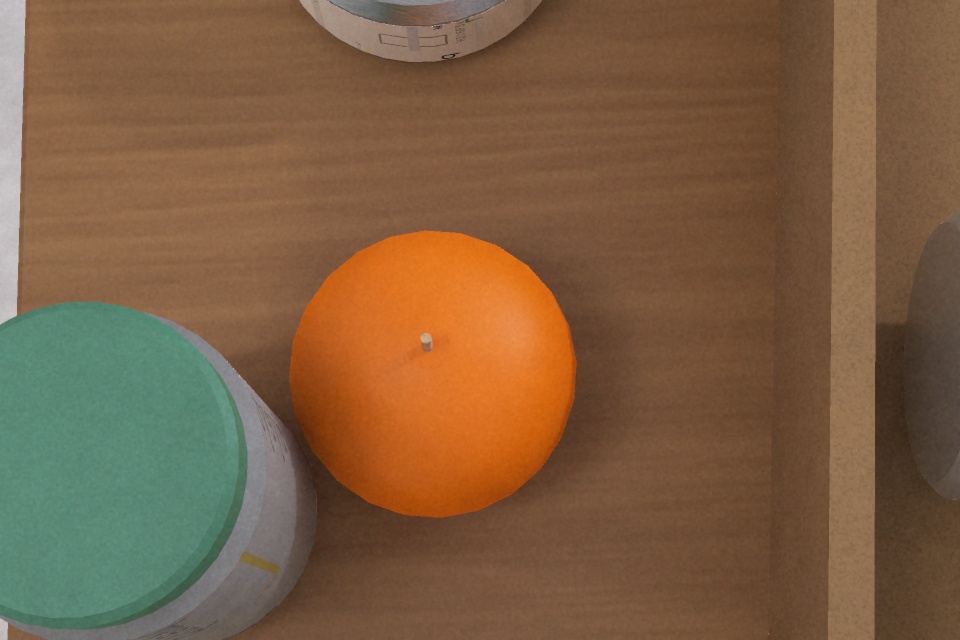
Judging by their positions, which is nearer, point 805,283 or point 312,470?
point 805,283

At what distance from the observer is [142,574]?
0.295 m

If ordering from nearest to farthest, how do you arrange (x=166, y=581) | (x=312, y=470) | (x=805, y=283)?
(x=166, y=581) → (x=805, y=283) → (x=312, y=470)

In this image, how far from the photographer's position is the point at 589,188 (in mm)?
436

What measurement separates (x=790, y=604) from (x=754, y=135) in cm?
13.8

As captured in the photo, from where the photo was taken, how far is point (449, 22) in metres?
0.415

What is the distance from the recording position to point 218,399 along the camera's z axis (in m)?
0.302

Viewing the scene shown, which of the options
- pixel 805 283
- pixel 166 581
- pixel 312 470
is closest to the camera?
pixel 166 581

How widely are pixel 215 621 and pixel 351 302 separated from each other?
0.081 meters

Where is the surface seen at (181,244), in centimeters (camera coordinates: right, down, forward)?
(-8.5, -2.2, 43.4)

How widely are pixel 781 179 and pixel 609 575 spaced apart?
0.121 meters

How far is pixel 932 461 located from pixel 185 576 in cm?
19.3

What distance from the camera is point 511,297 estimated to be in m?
0.367

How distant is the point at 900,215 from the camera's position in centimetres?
43.1

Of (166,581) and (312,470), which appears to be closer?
(166,581)

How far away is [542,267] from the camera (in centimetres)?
43.1

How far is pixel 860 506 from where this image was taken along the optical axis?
34.1 centimetres

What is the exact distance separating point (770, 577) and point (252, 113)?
0.647 feet

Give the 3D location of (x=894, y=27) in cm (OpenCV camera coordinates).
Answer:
(12.1, -8.5, 44.3)

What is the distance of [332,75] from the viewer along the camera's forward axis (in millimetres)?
445

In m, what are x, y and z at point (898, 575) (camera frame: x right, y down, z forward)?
(0.113, 0.069, 0.409)

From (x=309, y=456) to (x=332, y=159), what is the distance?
0.086 meters

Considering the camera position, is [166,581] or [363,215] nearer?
[166,581]
